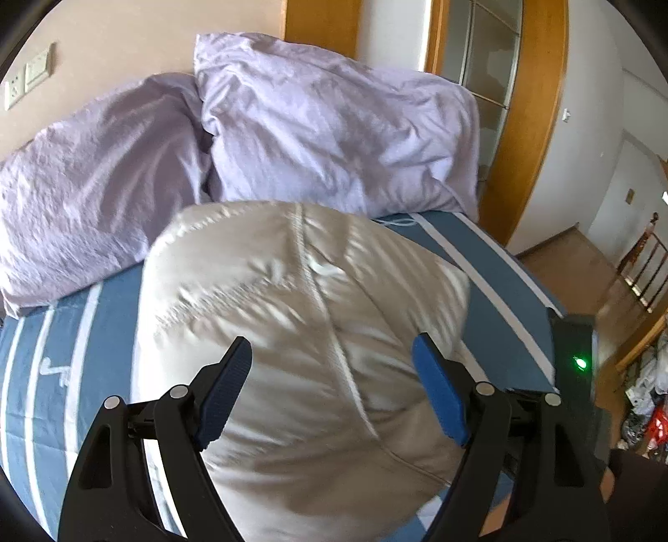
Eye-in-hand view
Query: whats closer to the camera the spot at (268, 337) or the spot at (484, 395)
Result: the spot at (484, 395)
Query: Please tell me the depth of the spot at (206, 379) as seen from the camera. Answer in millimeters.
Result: 76 millimeters
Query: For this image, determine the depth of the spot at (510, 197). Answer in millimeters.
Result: 1188 millimeters
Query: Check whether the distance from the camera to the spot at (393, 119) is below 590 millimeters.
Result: yes
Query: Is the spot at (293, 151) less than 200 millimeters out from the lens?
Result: no
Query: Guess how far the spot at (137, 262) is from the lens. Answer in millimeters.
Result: 350 millimeters
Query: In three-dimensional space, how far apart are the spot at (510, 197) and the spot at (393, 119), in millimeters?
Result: 1225 millimeters
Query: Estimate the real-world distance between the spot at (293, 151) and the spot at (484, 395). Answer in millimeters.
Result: 390 millimeters
